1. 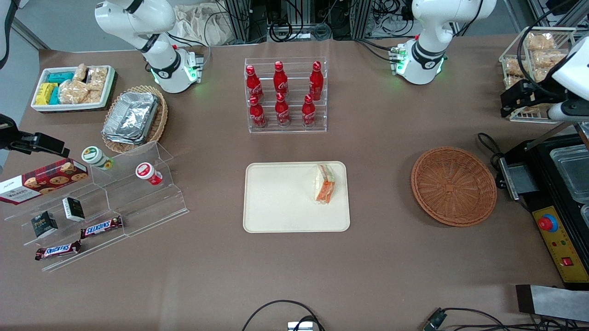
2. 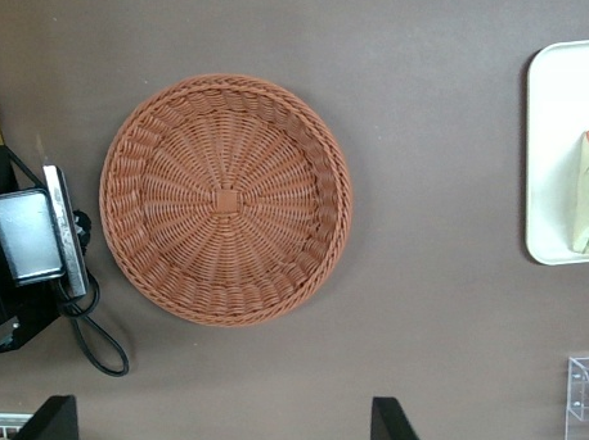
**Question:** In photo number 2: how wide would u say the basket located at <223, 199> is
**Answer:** 288 millimeters.

